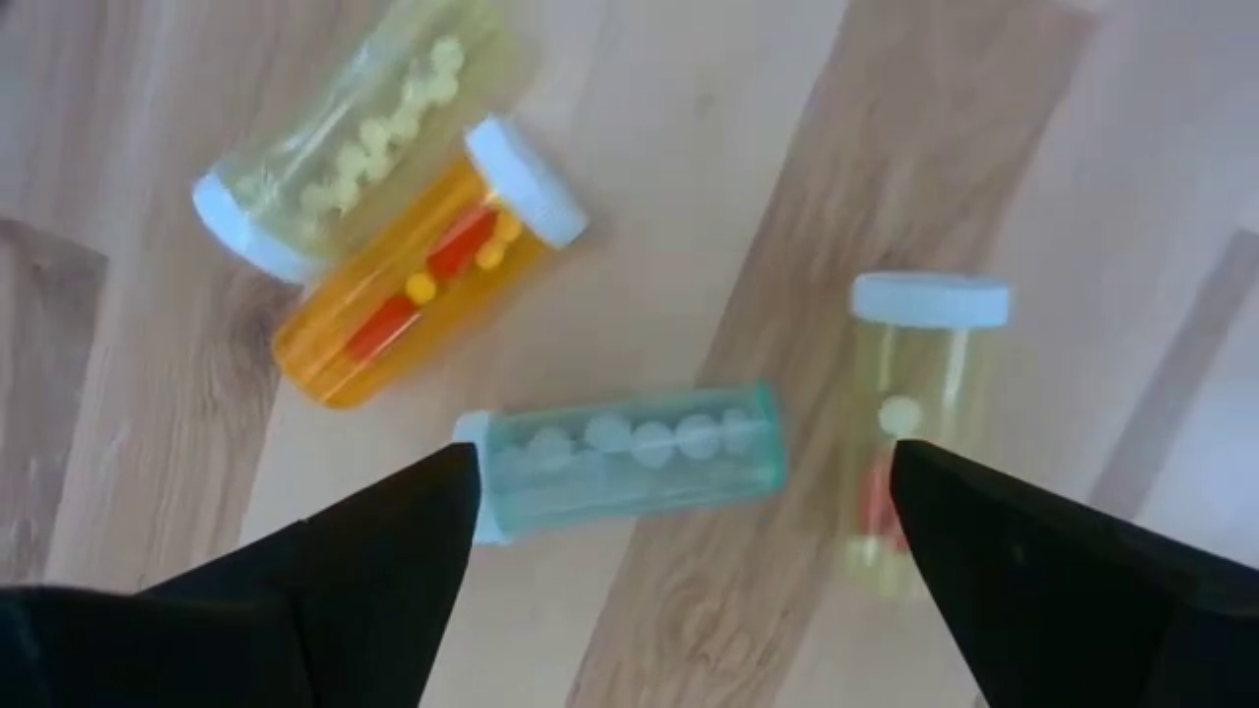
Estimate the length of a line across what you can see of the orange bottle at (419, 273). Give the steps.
Real size ≈ 2.3 cm
Opposite edges: (384, 230), (461, 324)
Size in the image = √((461 - 384)² + (324 - 230)²) = 122 px
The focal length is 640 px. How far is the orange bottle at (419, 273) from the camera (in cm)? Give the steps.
Distance = focal length × real size / size in the image = 640 × 2.3 / 122 = 12.1 cm
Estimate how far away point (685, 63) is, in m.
0.13
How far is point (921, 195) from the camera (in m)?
0.13
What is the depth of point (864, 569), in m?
0.15
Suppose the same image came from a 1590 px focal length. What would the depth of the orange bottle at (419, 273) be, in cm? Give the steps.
Distance = focal length × real size / size in the image = 1590 × 2.3 / 122 = 30.0 cm
